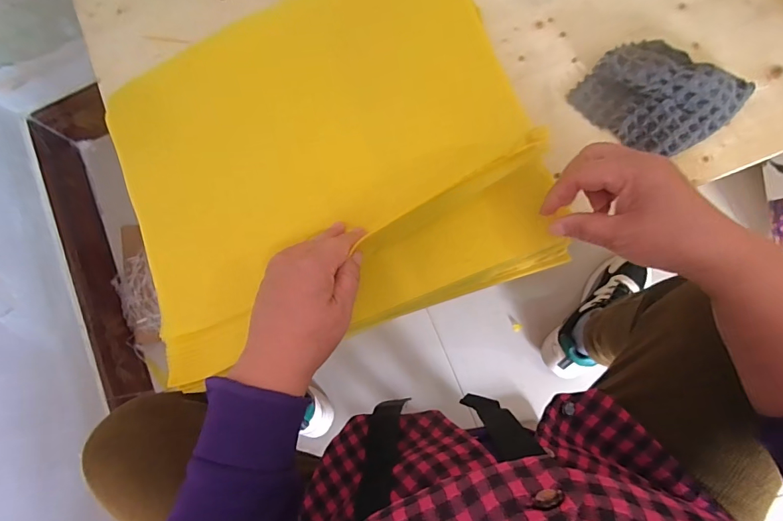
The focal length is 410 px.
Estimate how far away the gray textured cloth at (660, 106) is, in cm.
38.3
